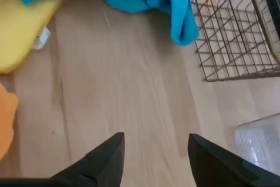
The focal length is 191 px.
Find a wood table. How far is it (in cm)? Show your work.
Location: (145, 100)
Edges: (6, 76), (233, 139)
Apparent span = √((233 - 6)² + (139 - 76)²) = 236 px
Physical span ≈ 31.9 cm
Depth = focal length · physical span / apparent span = 191 · 31.9 / 236 = 25.8 cm
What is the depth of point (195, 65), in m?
0.31
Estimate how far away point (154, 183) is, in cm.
23.1
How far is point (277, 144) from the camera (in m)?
0.34
